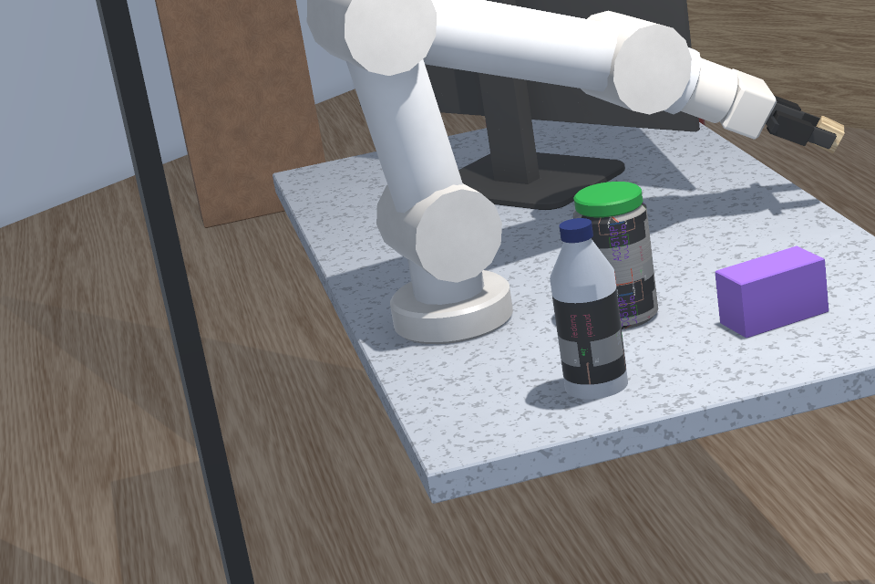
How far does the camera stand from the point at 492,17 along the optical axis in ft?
5.872

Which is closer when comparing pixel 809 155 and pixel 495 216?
pixel 495 216

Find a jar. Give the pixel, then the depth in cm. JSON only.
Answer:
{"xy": [622, 245], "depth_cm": 174.9}

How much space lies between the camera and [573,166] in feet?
7.480

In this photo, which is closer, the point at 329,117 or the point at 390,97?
the point at 390,97

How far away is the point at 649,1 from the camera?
2.048 meters

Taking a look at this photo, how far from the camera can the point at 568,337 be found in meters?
1.631

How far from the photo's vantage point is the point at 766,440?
3.182 meters

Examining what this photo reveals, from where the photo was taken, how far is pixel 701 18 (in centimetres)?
502.8

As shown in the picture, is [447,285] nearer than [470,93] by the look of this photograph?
Yes

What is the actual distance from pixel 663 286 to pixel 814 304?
0.630ft

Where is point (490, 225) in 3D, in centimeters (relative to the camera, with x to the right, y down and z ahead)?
(5.5, -6.8, 180.3)

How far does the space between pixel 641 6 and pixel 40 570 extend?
5.463 feet

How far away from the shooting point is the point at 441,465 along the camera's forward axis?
156.5cm

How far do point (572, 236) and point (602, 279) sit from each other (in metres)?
0.048

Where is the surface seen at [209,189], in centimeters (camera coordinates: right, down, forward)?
(-62.5, -28.1, 480.7)

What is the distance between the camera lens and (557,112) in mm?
2199

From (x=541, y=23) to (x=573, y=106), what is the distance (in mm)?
357
